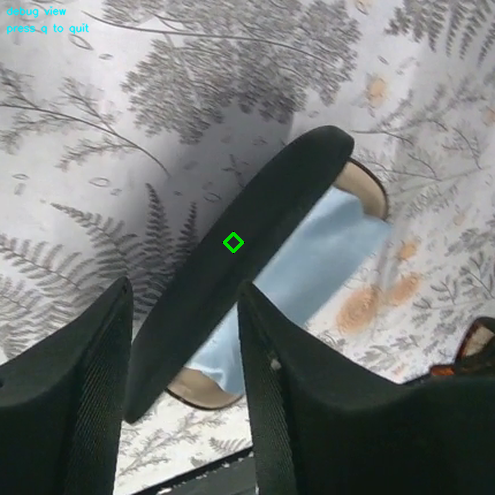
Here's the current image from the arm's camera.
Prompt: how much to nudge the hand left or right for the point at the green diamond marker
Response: Estimate: 0.018m right.

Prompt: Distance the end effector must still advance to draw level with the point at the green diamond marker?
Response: Close to 0.042m.

